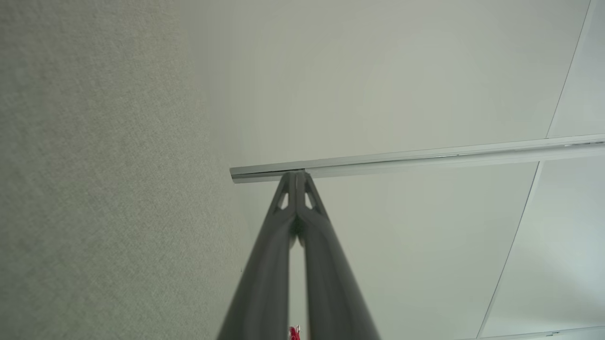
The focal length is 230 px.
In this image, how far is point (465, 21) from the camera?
58.6 cm

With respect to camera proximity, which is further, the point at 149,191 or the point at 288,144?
the point at 288,144

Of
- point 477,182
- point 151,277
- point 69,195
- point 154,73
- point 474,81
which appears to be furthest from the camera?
point 477,182

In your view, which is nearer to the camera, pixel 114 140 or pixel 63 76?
pixel 63 76

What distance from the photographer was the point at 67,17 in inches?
6.06

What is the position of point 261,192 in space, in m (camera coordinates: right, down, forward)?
(-0.142, 0.111, 0.816)

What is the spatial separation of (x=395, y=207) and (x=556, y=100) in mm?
575

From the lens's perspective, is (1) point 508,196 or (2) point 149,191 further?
(1) point 508,196

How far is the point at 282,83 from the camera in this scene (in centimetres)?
66.2

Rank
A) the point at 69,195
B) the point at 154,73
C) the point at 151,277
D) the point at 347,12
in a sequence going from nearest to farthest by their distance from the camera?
the point at 69,195
the point at 151,277
the point at 154,73
the point at 347,12

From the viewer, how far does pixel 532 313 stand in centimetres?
98.4

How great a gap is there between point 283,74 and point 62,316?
2.068 ft

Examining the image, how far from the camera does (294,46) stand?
62.3cm

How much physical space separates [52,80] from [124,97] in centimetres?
5.8

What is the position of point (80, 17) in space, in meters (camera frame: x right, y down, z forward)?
(-0.167, -0.108, 0.164)

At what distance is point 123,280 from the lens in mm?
177

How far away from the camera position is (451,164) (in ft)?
2.431

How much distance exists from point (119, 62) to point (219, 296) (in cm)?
30.5

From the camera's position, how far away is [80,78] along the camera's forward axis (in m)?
0.161

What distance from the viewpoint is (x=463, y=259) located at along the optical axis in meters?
0.897

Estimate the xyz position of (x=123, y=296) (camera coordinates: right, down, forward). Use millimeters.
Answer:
(-141, 107, 176)

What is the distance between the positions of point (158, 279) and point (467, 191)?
0.898m

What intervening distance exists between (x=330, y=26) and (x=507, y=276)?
116.8 centimetres
